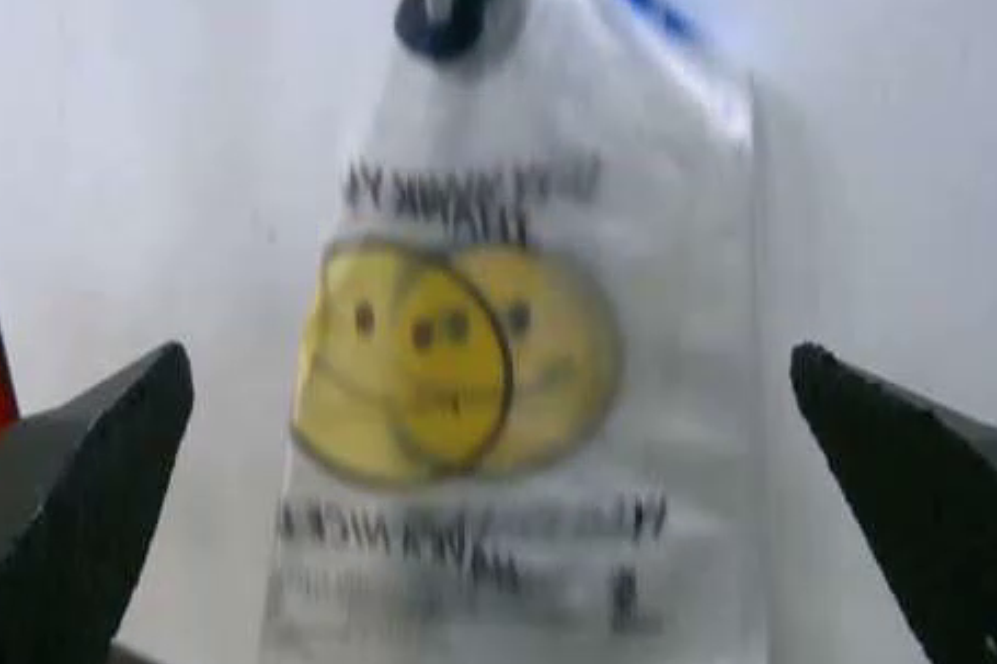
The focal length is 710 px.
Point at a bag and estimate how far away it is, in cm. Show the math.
Pixel: (516, 529)
Edges: (303, 342), (754, 342)
Span in pixels = 754 - 303 = 451 px
Physical span ~ 25.9 cm
Depth = focal length * physical span / span in pixels = 710 * 25.9 / 451 = 40.8 cm
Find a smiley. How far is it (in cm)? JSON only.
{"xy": [555, 314], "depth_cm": 43.5}
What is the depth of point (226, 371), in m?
0.69
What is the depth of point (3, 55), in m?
0.79
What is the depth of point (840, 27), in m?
0.35
